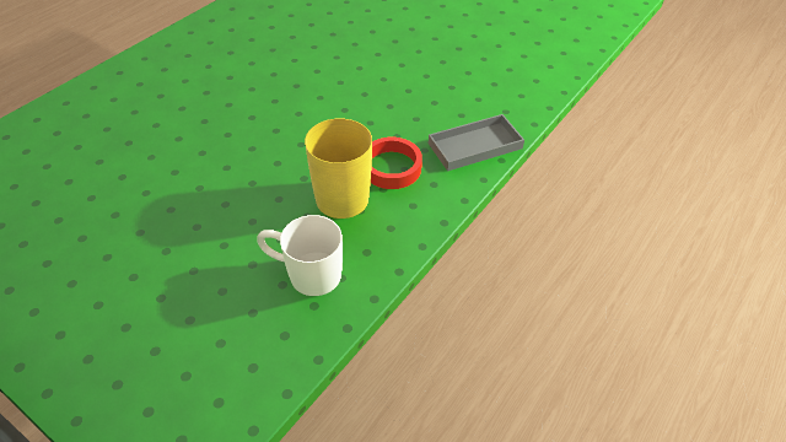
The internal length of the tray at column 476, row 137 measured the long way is 13.4 cm.
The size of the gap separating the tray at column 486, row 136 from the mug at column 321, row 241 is 24.5 cm.
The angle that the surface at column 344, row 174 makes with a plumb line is 2 degrees.
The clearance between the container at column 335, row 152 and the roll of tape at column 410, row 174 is 1.3 cm.
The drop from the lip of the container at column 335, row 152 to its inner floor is 11.5 cm.
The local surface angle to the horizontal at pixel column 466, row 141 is 0 degrees.
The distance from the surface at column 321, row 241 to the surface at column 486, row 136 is 36.0 cm.
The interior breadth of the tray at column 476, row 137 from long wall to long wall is 6.6 cm.
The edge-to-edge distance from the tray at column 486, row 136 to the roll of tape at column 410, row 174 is 3.2 cm.
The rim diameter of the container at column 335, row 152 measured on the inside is 9.0 cm.
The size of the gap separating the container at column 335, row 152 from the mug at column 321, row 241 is 6.2 cm.
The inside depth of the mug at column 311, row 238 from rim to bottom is 7.2 cm.
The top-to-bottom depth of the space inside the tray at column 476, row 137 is 1.6 cm.
